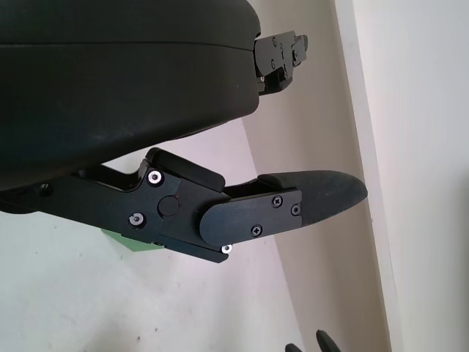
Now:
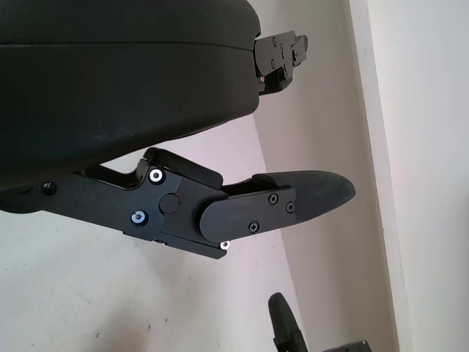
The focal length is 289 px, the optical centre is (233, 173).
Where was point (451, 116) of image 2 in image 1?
[437, 111]
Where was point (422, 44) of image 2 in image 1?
[407, 39]
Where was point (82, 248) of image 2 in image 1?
[65, 268]
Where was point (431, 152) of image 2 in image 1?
[418, 147]
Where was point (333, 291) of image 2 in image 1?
[326, 285]
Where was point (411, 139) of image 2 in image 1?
[398, 134]
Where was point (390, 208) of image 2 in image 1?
[379, 203]
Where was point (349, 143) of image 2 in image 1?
[338, 139]
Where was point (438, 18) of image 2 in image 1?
[422, 13]
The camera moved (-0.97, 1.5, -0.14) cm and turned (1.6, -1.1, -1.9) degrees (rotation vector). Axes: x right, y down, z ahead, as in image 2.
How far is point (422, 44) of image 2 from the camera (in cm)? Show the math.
Same point in image 1: (407, 39)
Lens distortion: small
With the camera's turn undone = (407, 39) rotated by (-1.6, 1.1, 1.9) degrees = (417, 53)
Shift in y = 53 - 44 = 9 px, too small to triangulate
Estimated depth ~ 45.9 cm
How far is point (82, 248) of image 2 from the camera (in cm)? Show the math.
Same point in image 1: (65, 268)
Lens distortion: small
With the camera's turn undone = (65, 268) rotated by (-1.6, 1.1, 1.9) degrees = (68, 270)
Shift in y = 270 - 248 = 22 px
Pixels from centre = 270 - 173 = 97 px
Depth = (focal length * move down - pixels from centre * move ahead) / shift = (289 * 1.5 - 97 * (-0.14)) / 22 = (433.5 - (-13.58)) / 22 = 447.08 / 22 = 20.3 cm
